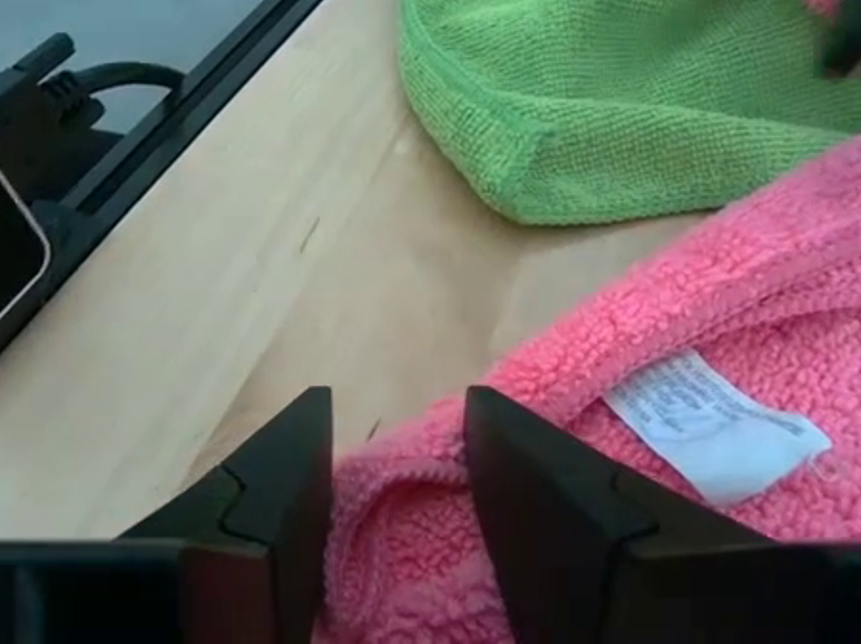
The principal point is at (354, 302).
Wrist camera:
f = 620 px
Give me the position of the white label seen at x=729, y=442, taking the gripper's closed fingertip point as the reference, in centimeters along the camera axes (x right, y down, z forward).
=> 5.3, 0.5, -0.6
